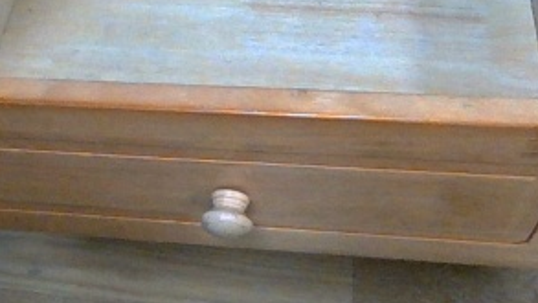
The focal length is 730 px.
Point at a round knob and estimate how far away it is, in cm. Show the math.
Location: (224, 221)
Opposite edges: (227, 190), (227, 237)
Span in the image = 237 - 190 = 47 px
Actual span ≈ 2.2 cm
Distance = focal length × actual span / span in the image = 730 × 2.2 / 47 = 34.2 cm
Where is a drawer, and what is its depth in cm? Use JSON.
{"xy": [351, 41], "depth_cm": 43.9}
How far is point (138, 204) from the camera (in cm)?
37.8
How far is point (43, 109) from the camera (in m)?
0.311
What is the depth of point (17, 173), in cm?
36.6
